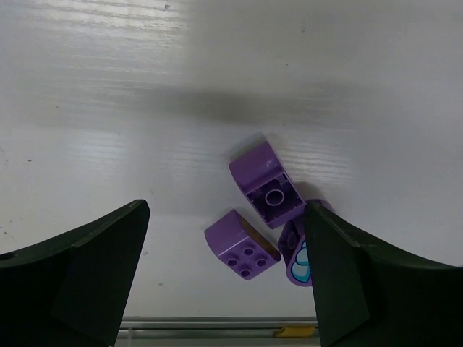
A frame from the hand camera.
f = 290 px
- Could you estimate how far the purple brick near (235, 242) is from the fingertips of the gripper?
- approx. 7.0 cm
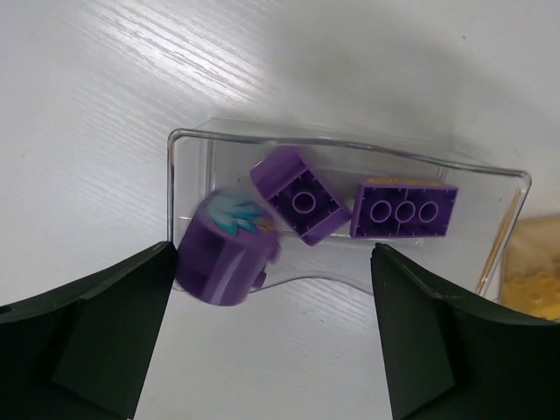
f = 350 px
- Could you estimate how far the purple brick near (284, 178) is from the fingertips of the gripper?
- approx. 5.3 cm
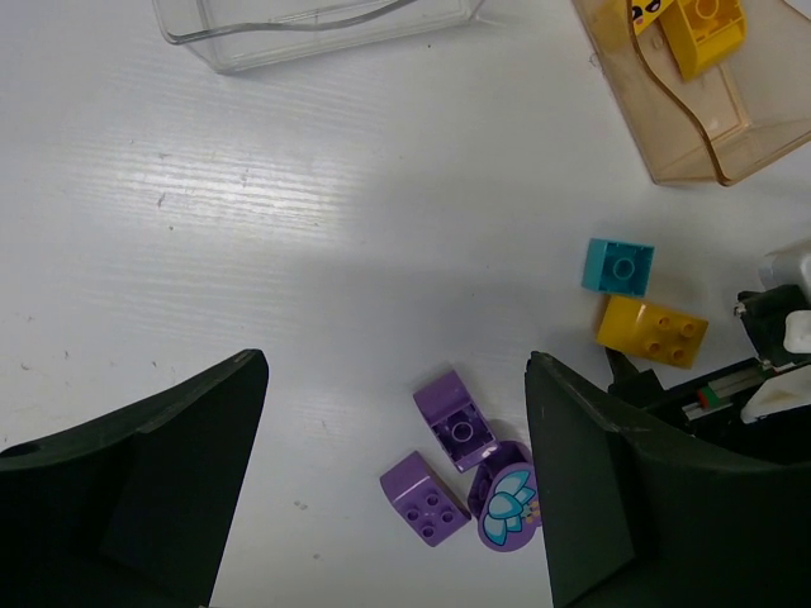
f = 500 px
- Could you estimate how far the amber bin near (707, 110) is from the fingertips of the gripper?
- approx. 28.3 cm
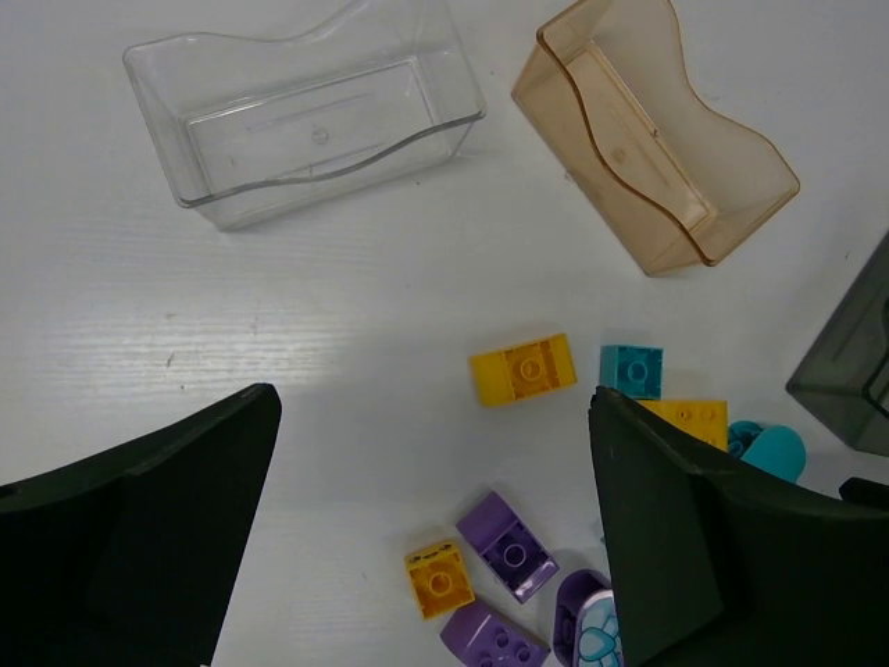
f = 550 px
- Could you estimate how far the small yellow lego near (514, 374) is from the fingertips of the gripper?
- approx. 17.9 cm
